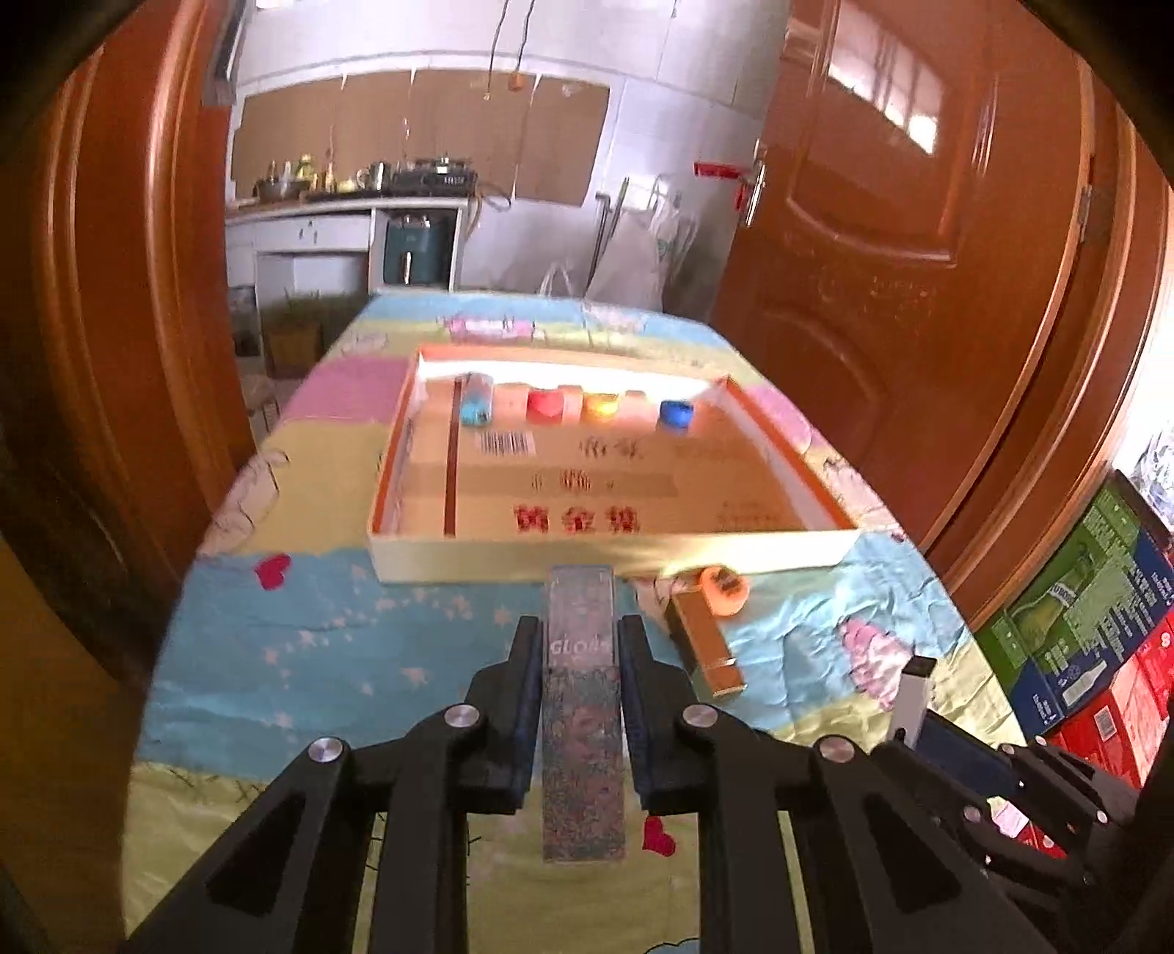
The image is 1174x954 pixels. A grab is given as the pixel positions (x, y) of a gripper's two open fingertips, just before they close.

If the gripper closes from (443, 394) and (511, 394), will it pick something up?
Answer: Yes

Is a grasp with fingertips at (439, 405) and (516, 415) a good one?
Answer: Yes

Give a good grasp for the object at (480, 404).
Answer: [[435, 398], [520, 401]]

